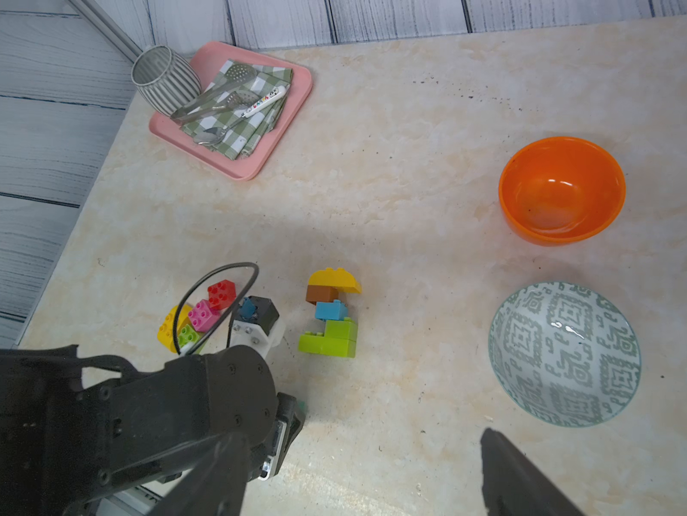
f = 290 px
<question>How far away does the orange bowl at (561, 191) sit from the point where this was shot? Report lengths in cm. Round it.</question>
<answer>It's roughly 30 cm from the lens.</answer>
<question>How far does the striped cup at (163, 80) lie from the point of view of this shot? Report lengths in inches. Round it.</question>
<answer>20 in from the camera.</answer>
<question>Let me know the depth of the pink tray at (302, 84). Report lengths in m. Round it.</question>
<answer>0.51 m, roughly.</answer>
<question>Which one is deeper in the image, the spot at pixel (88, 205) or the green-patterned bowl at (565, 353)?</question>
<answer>Probably the spot at pixel (88, 205).</answer>
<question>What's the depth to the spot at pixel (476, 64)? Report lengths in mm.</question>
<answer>Its depth is about 409 mm.</answer>
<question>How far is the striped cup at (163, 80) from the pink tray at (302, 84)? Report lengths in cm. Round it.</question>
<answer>They're about 23 cm apart.</answer>
